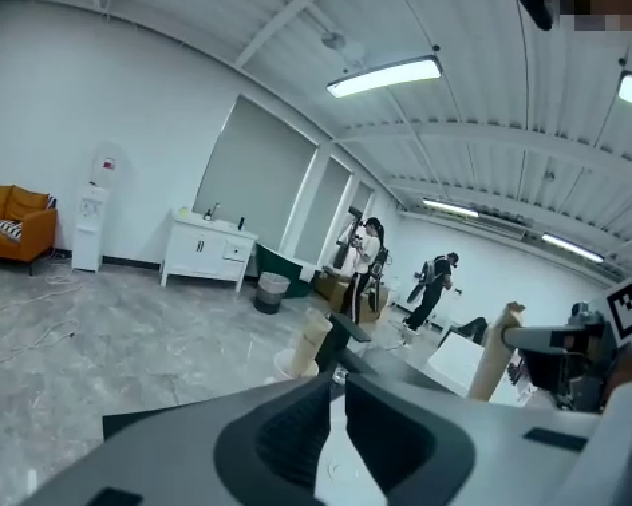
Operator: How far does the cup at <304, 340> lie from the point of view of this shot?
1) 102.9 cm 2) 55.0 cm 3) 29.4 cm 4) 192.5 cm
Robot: 3
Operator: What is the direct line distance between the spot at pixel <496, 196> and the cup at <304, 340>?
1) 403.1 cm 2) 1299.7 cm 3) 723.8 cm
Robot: 1
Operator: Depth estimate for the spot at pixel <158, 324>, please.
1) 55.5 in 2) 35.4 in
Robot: 1
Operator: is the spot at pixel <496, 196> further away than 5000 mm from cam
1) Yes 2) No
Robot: 2
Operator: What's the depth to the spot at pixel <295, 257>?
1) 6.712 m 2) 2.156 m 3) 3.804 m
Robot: 3
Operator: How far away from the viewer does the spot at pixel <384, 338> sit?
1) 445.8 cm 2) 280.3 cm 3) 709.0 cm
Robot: 2
